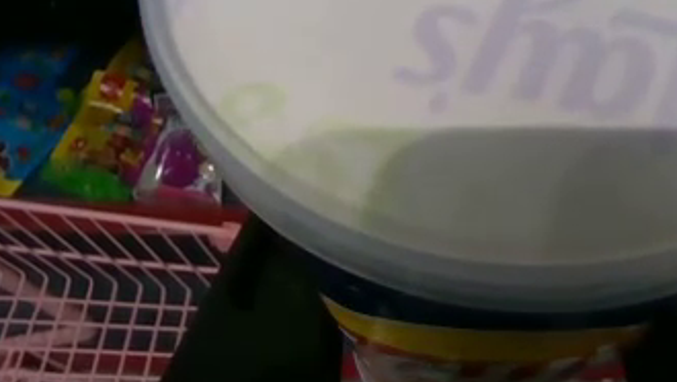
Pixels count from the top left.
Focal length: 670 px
Q1. If you measured straight from the spot at pixel column 132, row 50 to the spot at pixel column 93, row 58 with a ruler, what would you get (centimeters)?
A1. Around 5.7 cm.

Q2. If I'm looking through this camera, how far away is the spot at pixel column 19, row 97 (centimeters)?
A2. Around 88.4 cm.

Q3. What's the distance from my viewpoint to the spot at pixel column 56, row 134 (centimeters)?
A3. Around 85.3 cm.

Q4. How far from the camera would you say the spot at pixel column 74, row 150 is (centimeters)?
A4. Around 82.9 cm.

Q5. How far does the spot at pixel column 93, row 58 lie from the point of view of this shot (centimeters)?
A5. Around 92.6 cm.

Q6. Guess how far the spot at pixel column 132, row 50 is from the lens. In centimeters, please.
A6. Around 91.2 cm.

Q7. The spot at pixel column 19, row 97 from the spot at pixel column 74, row 150, distance (centimeters)?
A7. Around 12.6 cm.

